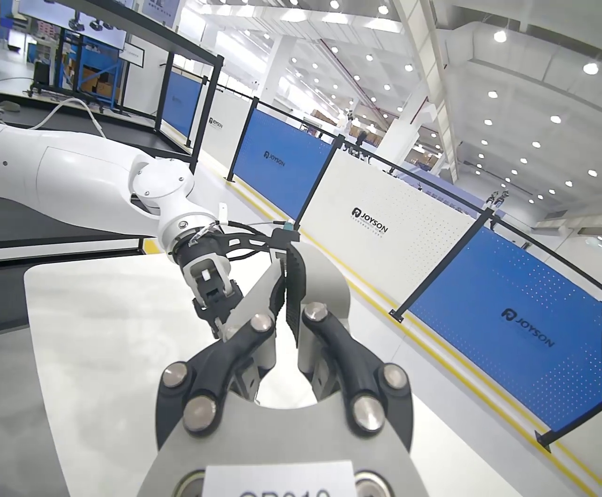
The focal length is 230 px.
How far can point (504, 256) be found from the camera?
121.8cm

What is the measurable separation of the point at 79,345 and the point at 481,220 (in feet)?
5.28

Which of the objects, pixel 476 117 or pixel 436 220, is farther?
pixel 476 117

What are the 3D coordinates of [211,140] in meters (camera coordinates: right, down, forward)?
(-0.789, -0.884, 2.117)

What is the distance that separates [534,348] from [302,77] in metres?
5.01

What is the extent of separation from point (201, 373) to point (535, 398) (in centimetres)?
207.4

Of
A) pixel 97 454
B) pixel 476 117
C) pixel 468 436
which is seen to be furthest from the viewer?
pixel 476 117

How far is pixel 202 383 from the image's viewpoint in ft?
0.21

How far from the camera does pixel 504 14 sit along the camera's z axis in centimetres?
228.3

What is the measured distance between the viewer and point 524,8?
2077 mm

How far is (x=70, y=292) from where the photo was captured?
0.36 meters

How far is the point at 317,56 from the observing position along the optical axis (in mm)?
4074

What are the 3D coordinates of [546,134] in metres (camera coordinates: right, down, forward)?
(3.701, -1.527, 3.169)

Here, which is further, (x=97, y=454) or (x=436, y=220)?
(x=436, y=220)

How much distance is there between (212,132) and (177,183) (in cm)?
207.1

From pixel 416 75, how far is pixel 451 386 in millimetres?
4121

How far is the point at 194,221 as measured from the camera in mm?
295

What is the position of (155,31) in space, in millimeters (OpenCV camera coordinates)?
(-350, -507, 539)

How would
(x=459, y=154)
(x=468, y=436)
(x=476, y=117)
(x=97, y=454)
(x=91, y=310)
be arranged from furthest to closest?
1. (x=459, y=154)
2. (x=476, y=117)
3. (x=468, y=436)
4. (x=91, y=310)
5. (x=97, y=454)

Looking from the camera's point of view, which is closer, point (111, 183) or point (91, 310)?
point (111, 183)

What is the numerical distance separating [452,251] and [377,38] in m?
3.41

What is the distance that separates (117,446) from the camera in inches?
9.61

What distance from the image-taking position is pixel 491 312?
1273mm
